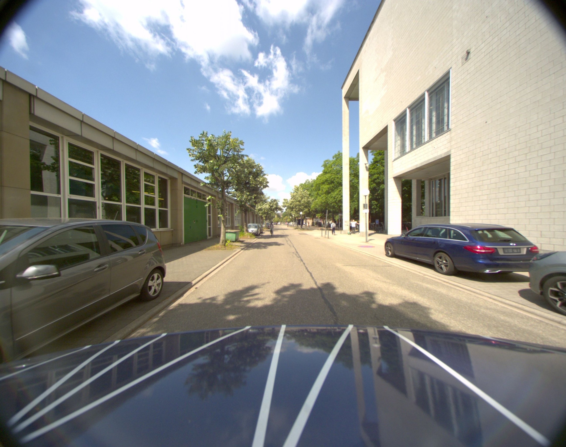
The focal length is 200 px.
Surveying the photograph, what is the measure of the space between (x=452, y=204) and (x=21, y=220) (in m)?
15.1

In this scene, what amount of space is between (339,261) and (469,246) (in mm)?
4241

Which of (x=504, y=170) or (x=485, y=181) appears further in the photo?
(x=485, y=181)

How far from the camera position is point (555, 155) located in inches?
234

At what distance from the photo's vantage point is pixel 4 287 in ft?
6.15

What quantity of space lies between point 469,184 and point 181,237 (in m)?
15.7

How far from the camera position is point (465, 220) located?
885 centimetres

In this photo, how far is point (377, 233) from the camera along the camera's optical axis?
24.8 m

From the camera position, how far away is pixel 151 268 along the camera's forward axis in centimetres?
387

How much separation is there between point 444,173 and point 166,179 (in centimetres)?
1753

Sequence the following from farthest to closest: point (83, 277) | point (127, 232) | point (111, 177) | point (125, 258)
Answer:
point (111, 177) → point (127, 232) → point (125, 258) → point (83, 277)

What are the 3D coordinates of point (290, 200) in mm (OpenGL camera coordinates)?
(1482, 5943, -46351)

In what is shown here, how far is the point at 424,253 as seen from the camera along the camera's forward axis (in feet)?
20.9

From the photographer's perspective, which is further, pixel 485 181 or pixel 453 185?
pixel 453 185

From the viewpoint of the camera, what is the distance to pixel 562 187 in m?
5.80

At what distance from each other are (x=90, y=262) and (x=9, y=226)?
13.6 ft

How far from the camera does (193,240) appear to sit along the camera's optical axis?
609 inches

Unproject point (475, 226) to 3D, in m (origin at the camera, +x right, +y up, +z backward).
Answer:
(8.08, -0.04, -8.39)

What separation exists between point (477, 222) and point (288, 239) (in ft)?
42.3

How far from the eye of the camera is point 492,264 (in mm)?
4687

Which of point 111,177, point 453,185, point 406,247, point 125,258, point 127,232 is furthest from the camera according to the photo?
point 111,177

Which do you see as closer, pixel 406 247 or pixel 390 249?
pixel 406 247

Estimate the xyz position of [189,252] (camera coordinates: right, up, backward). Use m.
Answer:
(-5.15, -1.47, -10.79)
